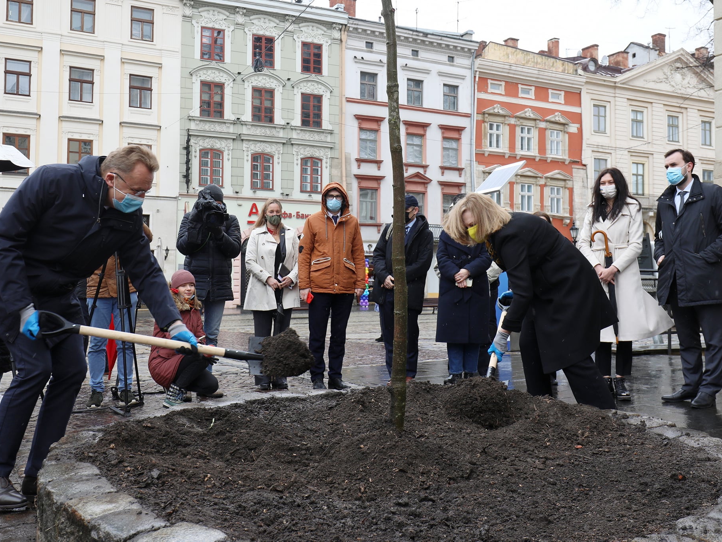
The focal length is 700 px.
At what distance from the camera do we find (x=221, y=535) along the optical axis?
91.4 inches

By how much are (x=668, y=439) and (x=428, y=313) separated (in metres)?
21.6

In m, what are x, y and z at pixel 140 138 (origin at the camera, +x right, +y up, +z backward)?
(-9.29, 5.60, -29.29)

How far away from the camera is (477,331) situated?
280 inches

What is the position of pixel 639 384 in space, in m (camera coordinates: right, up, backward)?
(2.81, -1.14, -7.11)

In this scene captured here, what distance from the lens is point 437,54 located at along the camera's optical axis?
1400 inches

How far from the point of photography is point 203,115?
3040 centimetres

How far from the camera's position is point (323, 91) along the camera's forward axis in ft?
108

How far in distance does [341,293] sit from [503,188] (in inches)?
1251

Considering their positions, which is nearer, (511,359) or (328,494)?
(328,494)

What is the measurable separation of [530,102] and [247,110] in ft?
51.7

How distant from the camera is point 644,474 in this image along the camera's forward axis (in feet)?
10.4

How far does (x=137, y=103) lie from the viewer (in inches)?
1159

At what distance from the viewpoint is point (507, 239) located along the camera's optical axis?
4637 mm

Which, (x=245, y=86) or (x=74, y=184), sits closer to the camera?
(x=74, y=184)

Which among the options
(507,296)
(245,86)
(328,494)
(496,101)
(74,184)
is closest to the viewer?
(328,494)

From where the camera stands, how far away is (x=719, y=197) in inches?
239

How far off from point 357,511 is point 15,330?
2.03m

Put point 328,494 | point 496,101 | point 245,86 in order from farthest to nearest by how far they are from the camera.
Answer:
1. point 496,101
2. point 245,86
3. point 328,494

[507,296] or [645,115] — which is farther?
[645,115]

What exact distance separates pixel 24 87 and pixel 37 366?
90.9 feet

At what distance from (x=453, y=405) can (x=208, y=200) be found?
3.39 m

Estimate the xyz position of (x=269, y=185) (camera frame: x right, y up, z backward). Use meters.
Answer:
(-4.16, 3.88, -31.66)
